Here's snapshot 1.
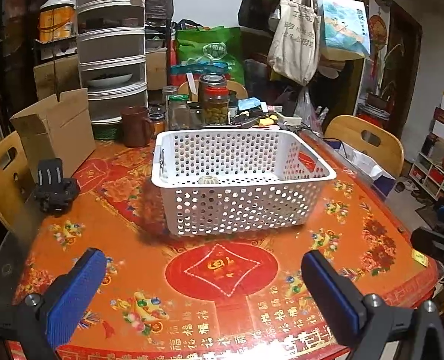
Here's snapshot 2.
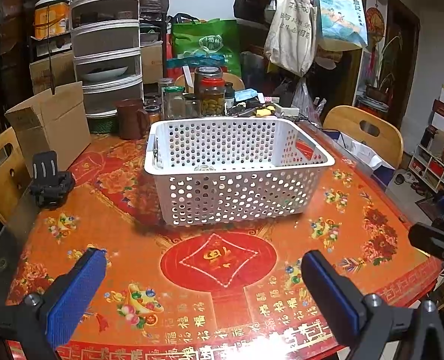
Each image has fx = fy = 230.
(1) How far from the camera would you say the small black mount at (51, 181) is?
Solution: 38 centimetres.
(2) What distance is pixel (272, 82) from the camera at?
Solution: 126 centimetres.
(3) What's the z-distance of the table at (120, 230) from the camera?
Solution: 37 centimetres.
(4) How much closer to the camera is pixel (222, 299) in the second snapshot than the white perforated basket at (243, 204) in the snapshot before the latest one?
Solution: 7 centimetres.
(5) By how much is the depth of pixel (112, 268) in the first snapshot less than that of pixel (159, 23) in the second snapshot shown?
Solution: 62 centimetres.
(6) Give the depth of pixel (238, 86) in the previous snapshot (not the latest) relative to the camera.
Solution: 120 centimetres.
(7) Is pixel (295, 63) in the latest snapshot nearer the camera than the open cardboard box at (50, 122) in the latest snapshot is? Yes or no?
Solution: No.
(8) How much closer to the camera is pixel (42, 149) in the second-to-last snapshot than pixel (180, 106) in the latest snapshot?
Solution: 26 centimetres.
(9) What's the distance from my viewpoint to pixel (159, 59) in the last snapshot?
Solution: 101 centimetres.
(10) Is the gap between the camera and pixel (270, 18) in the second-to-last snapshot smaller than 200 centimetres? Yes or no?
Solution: Yes.
